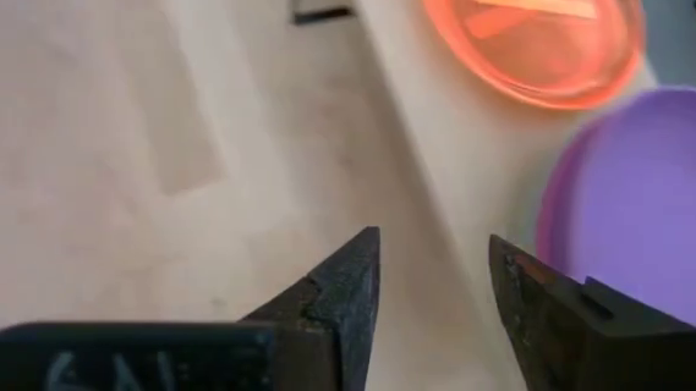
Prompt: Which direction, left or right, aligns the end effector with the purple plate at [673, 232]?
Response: Going by the photo, right.

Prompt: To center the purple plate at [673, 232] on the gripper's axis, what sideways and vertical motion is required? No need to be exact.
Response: You'd move 13 cm right and 4 cm down.

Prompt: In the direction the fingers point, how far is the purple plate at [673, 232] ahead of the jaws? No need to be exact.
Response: About 8 cm.

